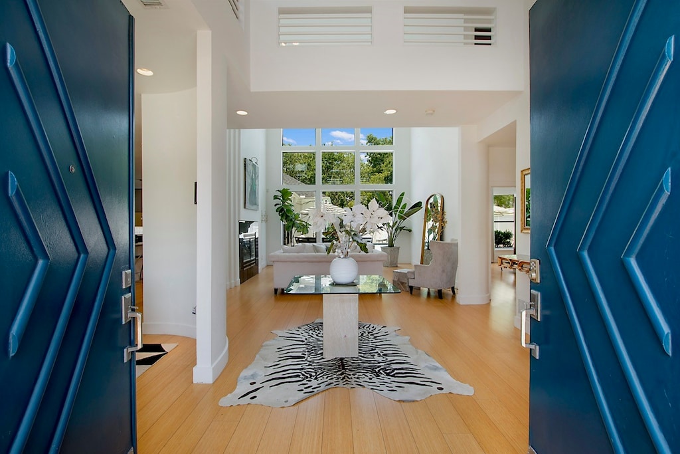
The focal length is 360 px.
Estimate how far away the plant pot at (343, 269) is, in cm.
356.4
